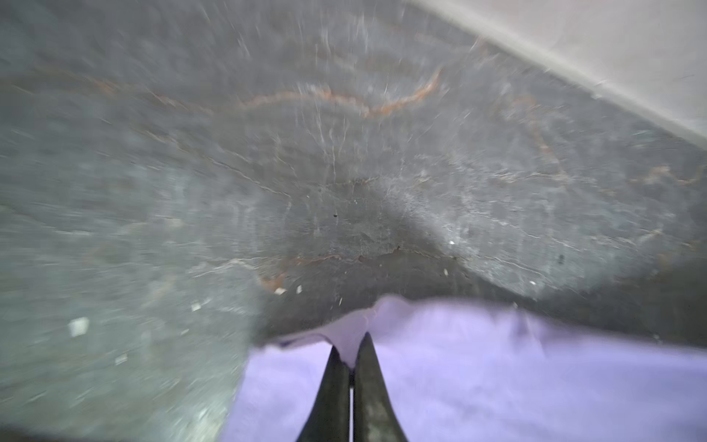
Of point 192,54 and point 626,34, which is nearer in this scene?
point 192,54

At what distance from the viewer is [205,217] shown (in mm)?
186

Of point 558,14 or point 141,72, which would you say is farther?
point 558,14

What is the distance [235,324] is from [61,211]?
0.139 m

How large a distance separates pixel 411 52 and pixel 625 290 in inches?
11.87

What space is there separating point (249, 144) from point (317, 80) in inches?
3.03

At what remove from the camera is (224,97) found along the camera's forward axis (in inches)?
7.62

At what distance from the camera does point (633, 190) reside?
0.258 m

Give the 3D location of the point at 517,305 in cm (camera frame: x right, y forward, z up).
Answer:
(14.7, 22.5, -7.0)

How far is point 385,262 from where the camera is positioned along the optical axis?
207mm

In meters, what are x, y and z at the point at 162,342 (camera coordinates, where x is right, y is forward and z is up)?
(-0.133, 0.176, -0.079)

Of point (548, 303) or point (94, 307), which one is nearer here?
point (94, 307)

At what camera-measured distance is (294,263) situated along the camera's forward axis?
0.638ft

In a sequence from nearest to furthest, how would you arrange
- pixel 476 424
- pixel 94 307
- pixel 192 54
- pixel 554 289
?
pixel 94 307
pixel 192 54
pixel 476 424
pixel 554 289

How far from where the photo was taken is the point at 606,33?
0.232 meters

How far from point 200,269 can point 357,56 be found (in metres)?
0.207

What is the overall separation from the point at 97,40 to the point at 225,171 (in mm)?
131

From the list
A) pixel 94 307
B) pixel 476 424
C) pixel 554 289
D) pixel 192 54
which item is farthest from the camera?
pixel 554 289

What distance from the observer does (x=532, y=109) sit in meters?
0.242

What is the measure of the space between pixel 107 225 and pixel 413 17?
0.977 feet

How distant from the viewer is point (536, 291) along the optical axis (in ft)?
0.753

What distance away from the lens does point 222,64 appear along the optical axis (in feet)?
0.639

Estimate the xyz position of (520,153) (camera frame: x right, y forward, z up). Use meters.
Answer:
(0.161, 0.236, 0.061)
